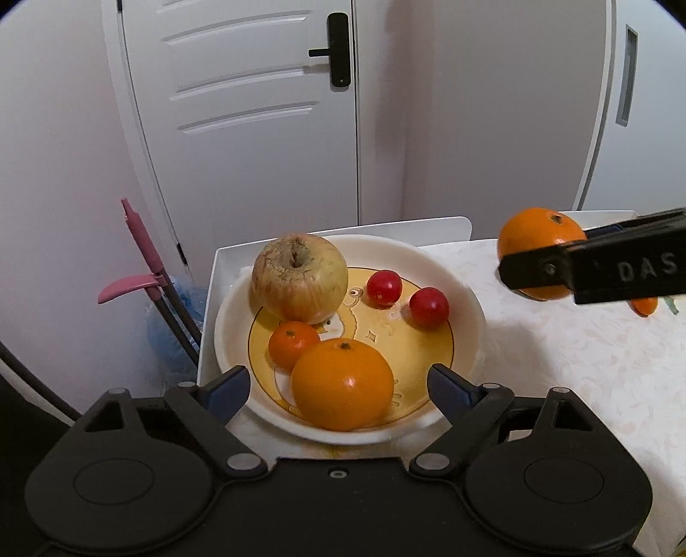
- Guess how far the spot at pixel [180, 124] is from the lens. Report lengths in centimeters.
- 87.7 cm
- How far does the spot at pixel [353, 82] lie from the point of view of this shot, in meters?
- 0.913 m
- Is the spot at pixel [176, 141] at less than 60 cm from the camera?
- no
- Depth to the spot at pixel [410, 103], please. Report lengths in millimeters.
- 970 mm
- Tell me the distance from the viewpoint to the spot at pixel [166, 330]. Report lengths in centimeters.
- 76.3 cm
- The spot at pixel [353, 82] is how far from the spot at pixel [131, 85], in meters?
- 0.768 m
